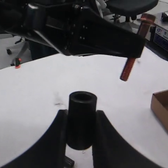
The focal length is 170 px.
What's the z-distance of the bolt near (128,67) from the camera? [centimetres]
approx. 17.8 centimetres
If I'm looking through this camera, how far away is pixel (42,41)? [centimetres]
approx. 19.9 centimetres
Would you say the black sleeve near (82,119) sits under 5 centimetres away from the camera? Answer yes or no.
no
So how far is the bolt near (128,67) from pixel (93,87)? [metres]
approx. 0.320 metres
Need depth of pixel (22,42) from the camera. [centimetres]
approx. 228.9 centimetres
